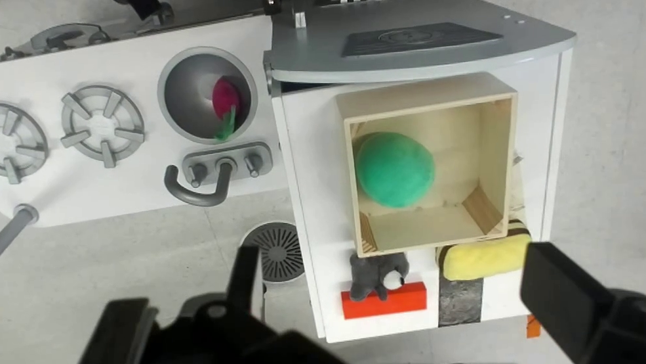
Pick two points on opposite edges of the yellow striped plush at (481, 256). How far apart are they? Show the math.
Physical size ≈ 8.8 cm
Opposite edges: (441, 273), (530, 238)
Size in pixels = √((530 − 441)² + (273 − 238)²) = 96 px
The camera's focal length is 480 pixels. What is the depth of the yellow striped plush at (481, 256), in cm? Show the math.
Distance = focal length × physical size ÷ size in pixels = 480 × 8.8 ÷ 96 = 44.0 cm
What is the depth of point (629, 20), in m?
1.16
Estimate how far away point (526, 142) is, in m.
0.44
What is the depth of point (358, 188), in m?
0.46
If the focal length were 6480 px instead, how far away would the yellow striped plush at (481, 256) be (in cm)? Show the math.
Distance = focal length × physical size ÷ size in pixels = 6480 × 8.8 ÷ 96 = 594.0 cm
